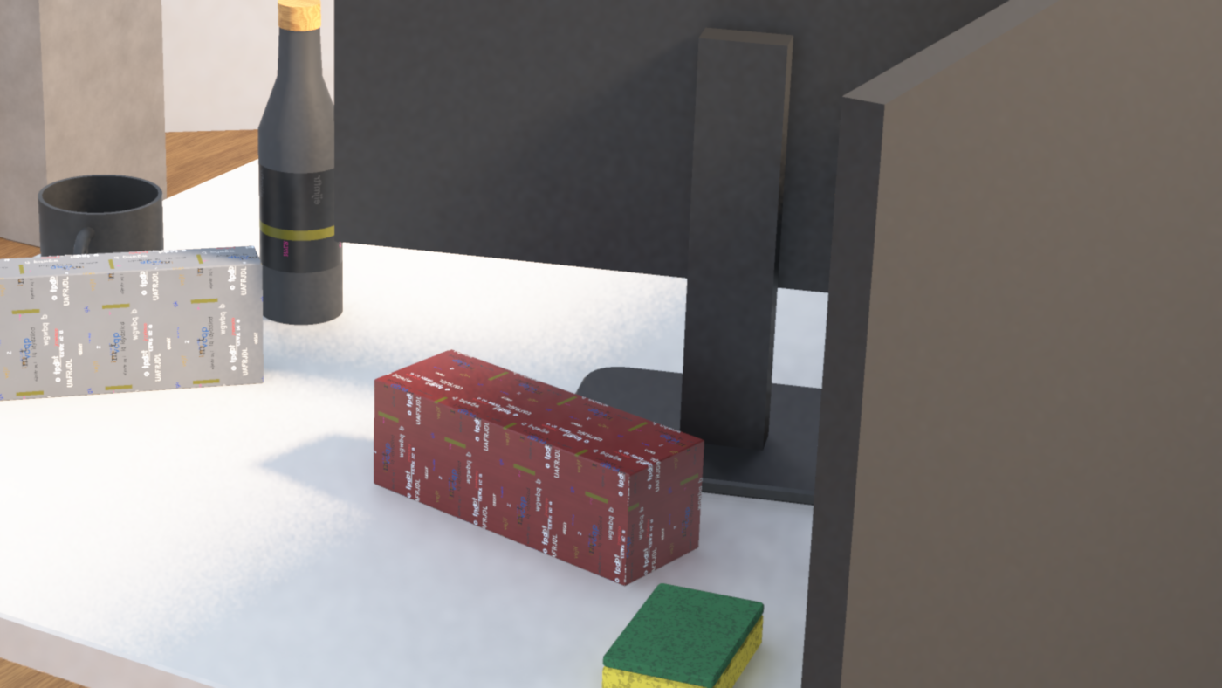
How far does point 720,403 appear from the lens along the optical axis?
1.757m

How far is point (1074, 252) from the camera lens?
1441 mm

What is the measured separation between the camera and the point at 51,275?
1795 millimetres

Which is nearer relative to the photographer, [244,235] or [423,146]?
[423,146]

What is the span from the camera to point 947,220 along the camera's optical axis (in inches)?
49.51

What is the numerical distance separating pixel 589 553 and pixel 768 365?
20.6 cm

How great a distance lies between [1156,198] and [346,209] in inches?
21.17

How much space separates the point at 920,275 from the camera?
124.1 cm

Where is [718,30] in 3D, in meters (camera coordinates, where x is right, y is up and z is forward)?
(0.067, 0.193, 1.688)

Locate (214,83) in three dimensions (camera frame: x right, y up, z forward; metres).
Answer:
(-0.706, 0.464, 4.858)

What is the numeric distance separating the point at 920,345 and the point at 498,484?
0.445 metres

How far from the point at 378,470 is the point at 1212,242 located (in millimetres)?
538

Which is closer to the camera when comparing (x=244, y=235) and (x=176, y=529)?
(x=176, y=529)

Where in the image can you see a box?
(538, 464)

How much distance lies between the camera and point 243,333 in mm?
1844

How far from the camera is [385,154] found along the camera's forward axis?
177.0cm

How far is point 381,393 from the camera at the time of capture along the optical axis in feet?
5.546

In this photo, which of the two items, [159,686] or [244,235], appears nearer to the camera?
[159,686]
